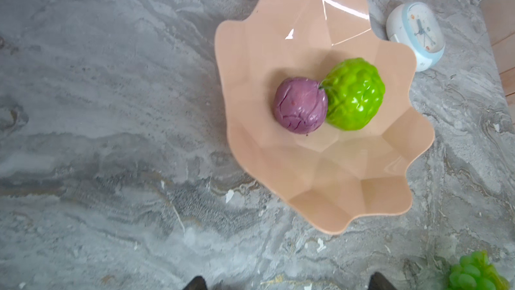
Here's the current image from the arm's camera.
Operator: Image-space vertical direction needed to move the fruit bowl at column 335, row 172 onto the purple round fruit at column 301, row 101: up or down?
Robot: Up
Operator: is a 4 cm opening between the fingers too small for the purple round fruit at column 301, row 101? True or false?
Robot: True
Operator: right or left: to end up in the horizontal centre of the frame, which way does the fruit bowl at column 335, row 172 move?
Robot: Left
